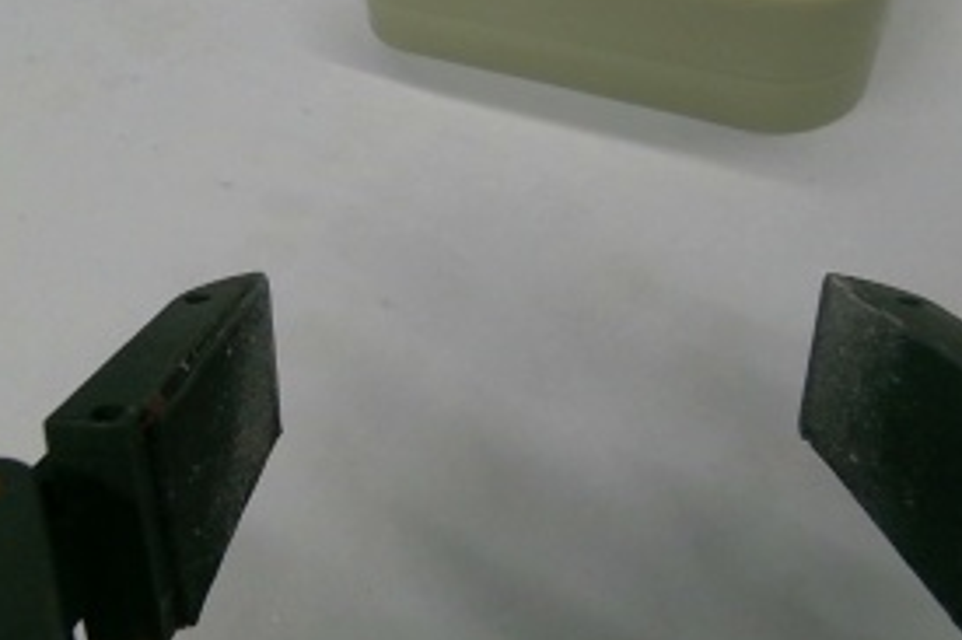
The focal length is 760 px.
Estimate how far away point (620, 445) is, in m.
0.129
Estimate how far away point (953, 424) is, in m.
0.075
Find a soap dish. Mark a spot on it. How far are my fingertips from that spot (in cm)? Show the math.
Where the fingertips would meet: at (538, 337), depth ≈ 11.2 cm
Soap dish: at (729, 43), depth ≈ 15.0 cm
Forward = object depth − fingertip depth = 15.0 − 11.2 = 3.8 cm
Right of the fingertips ≈ 4.1 cm
Down from the fingertips ≈ -5.6 cm
Straight-line distance = √(forward² + right² + down²) = √(3.8² + 4.1² + (-5.6)²) = 7.9 cm
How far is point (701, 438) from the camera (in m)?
0.128
